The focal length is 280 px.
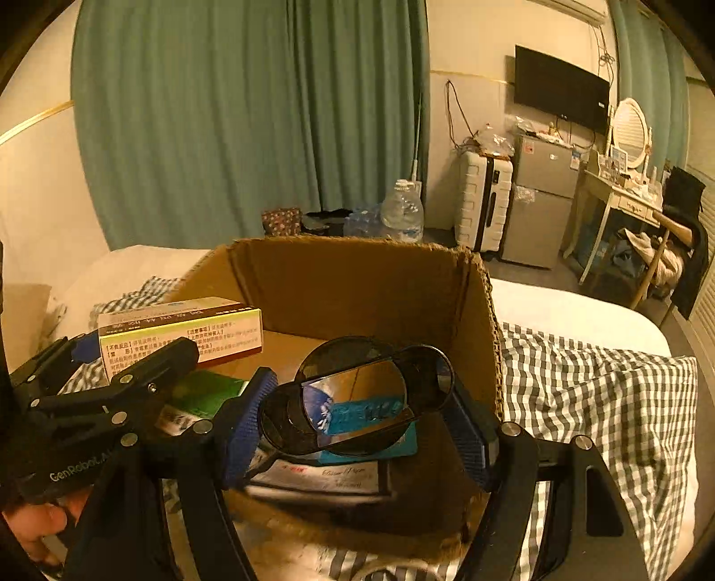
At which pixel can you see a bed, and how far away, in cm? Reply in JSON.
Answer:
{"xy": [572, 313], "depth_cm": 35.0}

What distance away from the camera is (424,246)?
0.767 ft

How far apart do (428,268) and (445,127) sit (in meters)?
1.750

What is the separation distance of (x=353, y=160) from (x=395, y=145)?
0.337m

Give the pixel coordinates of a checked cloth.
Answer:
[603, 402]

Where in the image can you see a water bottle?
[402, 215]

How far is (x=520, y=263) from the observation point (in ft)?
5.015

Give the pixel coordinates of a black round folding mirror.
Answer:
(353,398)

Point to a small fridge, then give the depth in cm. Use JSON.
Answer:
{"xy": [541, 197], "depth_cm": 122.3}

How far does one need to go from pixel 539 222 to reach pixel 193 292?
1.685 m

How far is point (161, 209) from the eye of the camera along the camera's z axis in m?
0.853

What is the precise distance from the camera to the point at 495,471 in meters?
0.062

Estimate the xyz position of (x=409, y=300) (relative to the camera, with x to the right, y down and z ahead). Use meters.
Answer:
(0.051, 0.001, 0.271)

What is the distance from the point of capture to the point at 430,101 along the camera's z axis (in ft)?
4.642

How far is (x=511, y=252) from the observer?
1485 millimetres

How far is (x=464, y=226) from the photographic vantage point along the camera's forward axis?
1.490 metres

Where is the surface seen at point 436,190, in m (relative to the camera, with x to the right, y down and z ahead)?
(0.562, -0.778, 1.802)

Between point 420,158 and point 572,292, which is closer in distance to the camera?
point 572,292

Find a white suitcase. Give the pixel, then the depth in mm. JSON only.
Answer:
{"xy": [483, 201], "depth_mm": 1354}

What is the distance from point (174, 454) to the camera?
62 mm

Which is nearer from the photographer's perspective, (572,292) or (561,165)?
(561,165)

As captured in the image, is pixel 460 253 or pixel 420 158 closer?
pixel 460 253

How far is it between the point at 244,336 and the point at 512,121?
194.0 cm
